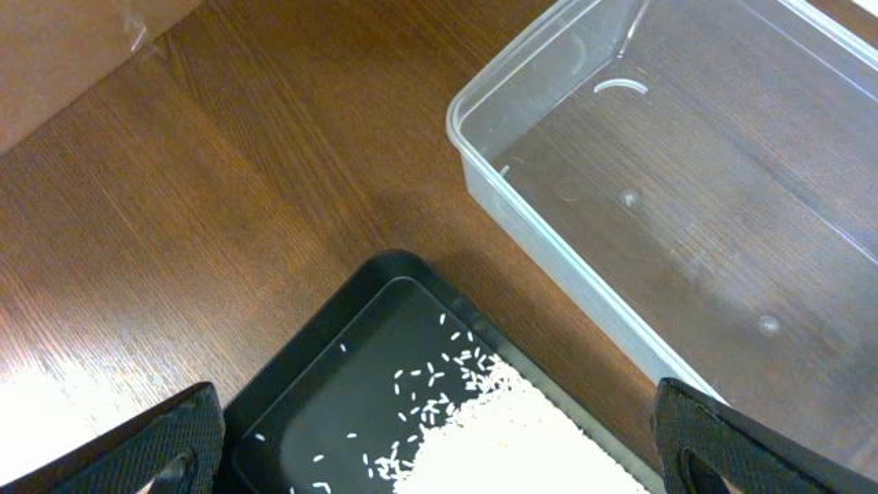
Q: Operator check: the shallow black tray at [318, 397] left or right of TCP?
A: left
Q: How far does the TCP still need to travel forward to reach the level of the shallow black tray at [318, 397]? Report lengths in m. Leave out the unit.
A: 0.145
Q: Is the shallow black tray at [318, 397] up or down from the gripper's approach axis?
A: down
